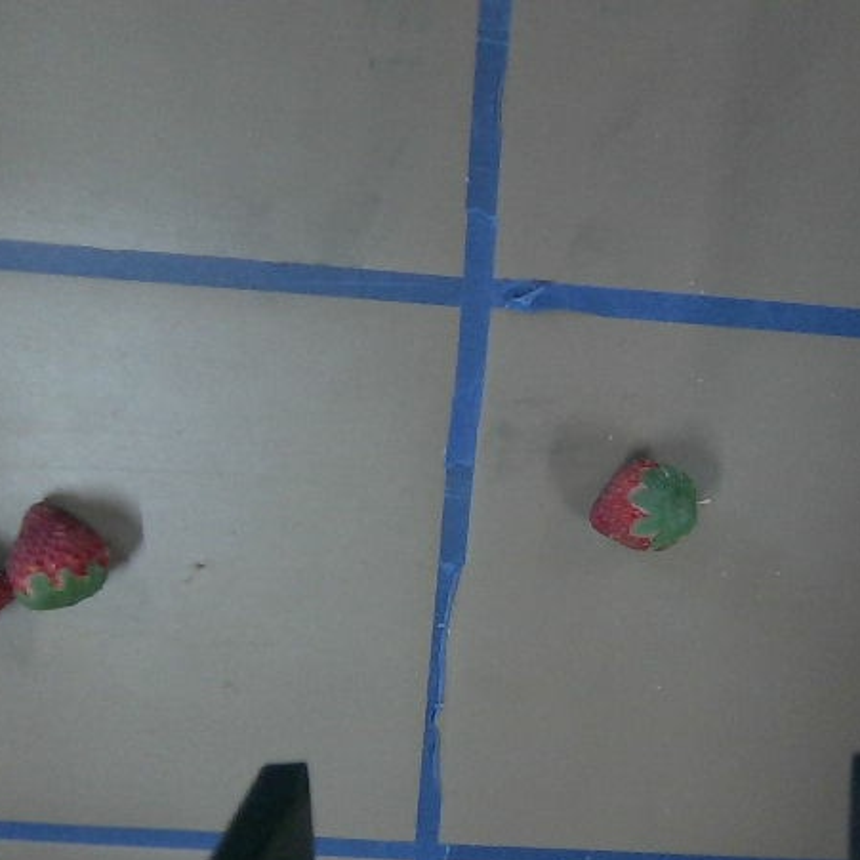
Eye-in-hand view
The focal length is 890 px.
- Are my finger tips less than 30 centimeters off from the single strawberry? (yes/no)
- yes
